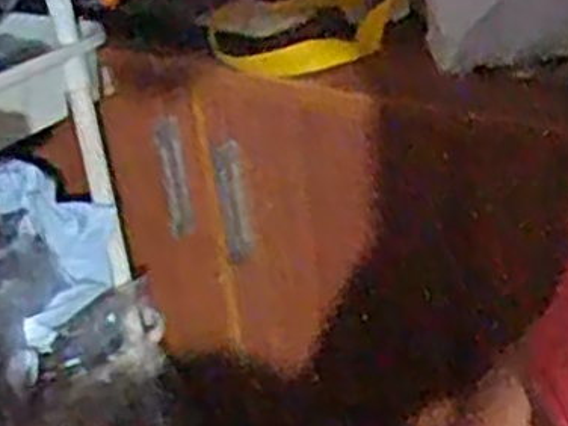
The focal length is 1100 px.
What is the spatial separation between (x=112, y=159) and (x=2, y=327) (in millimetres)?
180

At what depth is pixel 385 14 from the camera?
80.2 centimetres

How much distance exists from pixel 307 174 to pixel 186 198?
14.0 centimetres

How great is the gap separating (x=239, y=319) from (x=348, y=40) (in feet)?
0.858

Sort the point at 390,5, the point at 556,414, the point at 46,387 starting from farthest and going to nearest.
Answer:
the point at 46,387 > the point at 390,5 > the point at 556,414

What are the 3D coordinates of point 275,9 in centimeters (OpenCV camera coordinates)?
(-0.6, -15.9, 86.1)

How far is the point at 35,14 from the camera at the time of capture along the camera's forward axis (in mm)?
1012

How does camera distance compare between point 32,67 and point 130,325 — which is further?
point 130,325

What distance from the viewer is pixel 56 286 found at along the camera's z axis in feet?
2.951

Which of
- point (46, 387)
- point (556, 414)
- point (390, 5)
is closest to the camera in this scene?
point (556, 414)

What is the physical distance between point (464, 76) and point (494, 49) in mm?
28

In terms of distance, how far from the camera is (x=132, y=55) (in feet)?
2.998

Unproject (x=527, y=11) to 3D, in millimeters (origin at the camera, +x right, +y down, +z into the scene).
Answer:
(166, -137, 745)

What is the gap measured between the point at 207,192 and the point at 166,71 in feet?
0.358

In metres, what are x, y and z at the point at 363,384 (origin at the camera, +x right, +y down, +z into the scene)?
(0.061, 0.132, 0.846)

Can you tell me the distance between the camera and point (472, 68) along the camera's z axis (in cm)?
74.6

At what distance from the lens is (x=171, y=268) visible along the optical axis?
101.4 centimetres

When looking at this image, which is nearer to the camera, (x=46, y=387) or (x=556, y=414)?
(x=556, y=414)

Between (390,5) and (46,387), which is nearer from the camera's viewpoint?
(390,5)

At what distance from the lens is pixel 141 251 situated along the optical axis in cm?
98.9

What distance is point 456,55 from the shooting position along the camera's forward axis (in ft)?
2.465

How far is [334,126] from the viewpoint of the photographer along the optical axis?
83.2 cm

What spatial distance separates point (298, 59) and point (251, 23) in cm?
7.7
